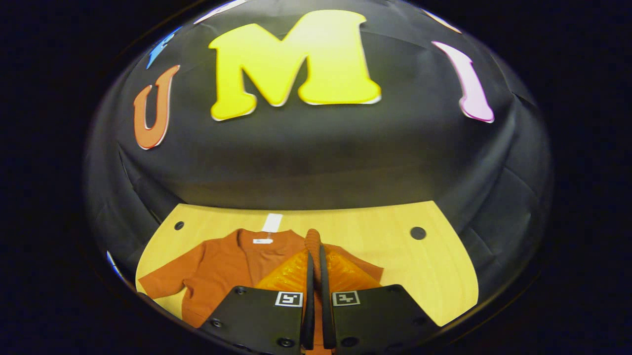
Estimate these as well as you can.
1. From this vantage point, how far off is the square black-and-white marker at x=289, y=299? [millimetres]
56 millimetres
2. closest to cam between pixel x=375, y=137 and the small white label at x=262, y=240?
Pixel x=375, y=137
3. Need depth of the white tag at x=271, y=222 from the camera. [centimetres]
48 centimetres
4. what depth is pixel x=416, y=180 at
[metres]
0.41 metres
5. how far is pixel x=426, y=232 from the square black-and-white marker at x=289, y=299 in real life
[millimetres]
484 millimetres
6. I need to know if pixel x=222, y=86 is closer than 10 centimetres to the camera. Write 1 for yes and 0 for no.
0
